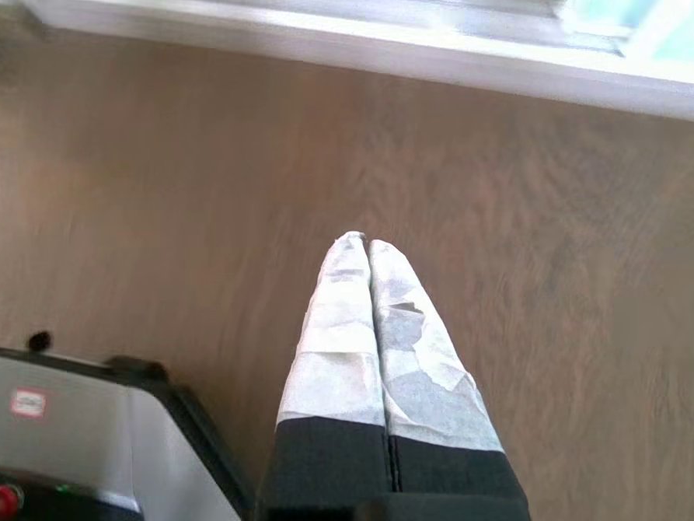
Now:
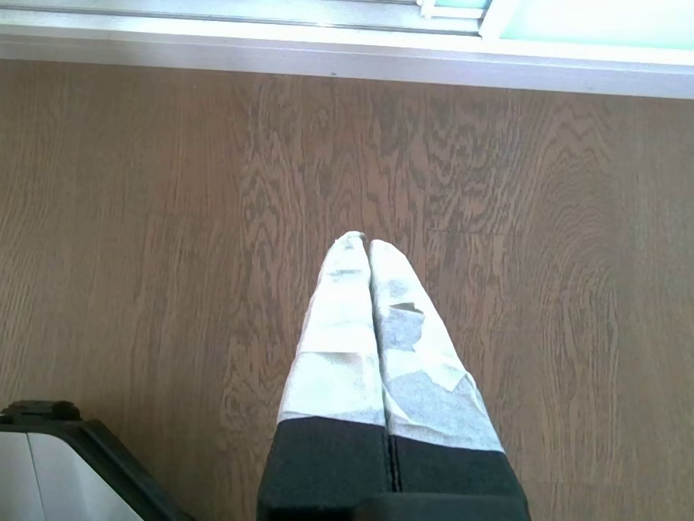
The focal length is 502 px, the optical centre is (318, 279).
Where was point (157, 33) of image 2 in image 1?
[290, 26]
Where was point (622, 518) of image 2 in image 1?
out of view
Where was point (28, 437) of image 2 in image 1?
[127, 390]
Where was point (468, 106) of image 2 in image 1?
[595, 127]
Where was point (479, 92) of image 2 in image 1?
[610, 114]
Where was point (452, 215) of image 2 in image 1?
[562, 239]
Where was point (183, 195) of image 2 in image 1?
[291, 185]
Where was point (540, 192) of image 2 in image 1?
[664, 227]
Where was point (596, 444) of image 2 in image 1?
[687, 507]
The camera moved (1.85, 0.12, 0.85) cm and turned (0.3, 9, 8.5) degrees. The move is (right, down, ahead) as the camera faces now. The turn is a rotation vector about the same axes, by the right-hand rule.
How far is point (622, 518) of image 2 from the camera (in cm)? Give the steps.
In image 1: out of view, so can't triangulate
Depth by eye ~ 65.9 cm
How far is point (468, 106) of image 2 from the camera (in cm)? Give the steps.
In image 1: (595, 127)
Lens distortion: small
Corrected for the turn = (595, 127) rotated by (-0.3, -9, -8.5) degrees = (477, 109)
Shift in x = 477 - 468 = 9 px, too small to triangulate
Depth by eye ~ 74.0 cm
